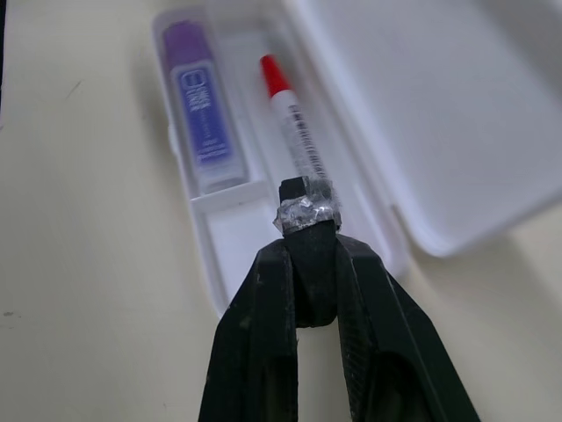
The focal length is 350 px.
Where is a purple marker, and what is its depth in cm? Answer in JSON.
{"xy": [217, 162], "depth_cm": 17.3}
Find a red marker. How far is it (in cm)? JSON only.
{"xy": [285, 105], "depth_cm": 19.5}
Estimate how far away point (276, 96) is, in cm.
19.5
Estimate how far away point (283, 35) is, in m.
0.230
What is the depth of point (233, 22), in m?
0.239
